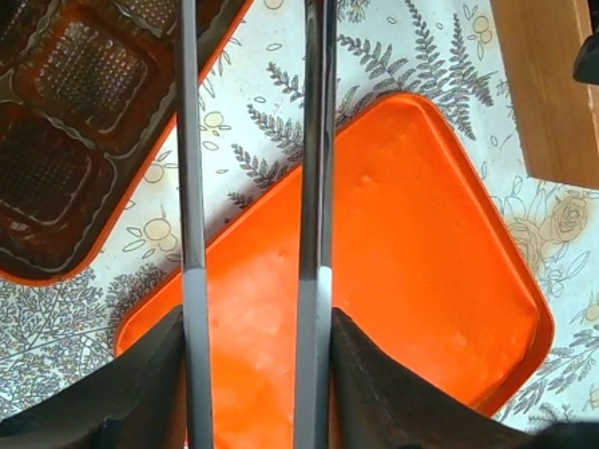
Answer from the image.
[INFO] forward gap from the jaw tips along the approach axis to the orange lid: 9 cm
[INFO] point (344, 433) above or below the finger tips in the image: below
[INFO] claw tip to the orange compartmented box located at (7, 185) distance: 12 cm
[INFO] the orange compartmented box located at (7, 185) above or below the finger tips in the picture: above
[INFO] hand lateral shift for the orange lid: 9 cm to the right
